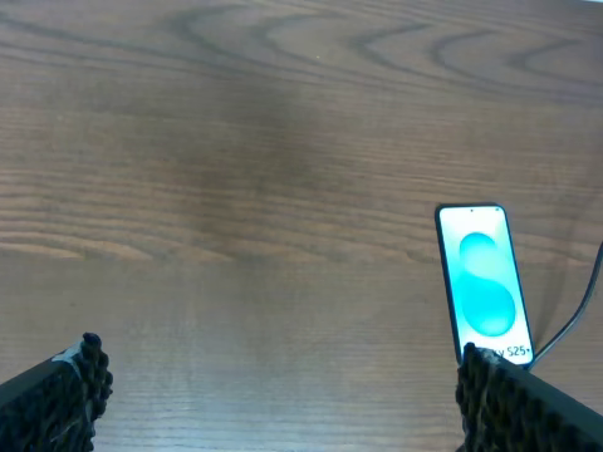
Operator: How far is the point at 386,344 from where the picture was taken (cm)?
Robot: Roughly 37.8 centimetres from the viewpoint.
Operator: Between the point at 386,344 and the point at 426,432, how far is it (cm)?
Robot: I get 8.3 centimetres.
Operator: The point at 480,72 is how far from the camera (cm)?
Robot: About 48.1 centimetres.
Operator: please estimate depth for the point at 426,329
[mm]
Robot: The point at 426,329 sits about 388 millimetres away.
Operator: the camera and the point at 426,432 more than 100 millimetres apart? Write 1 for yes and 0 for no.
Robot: 1
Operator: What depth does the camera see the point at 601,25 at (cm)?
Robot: Somewhere near 53.6 centimetres.
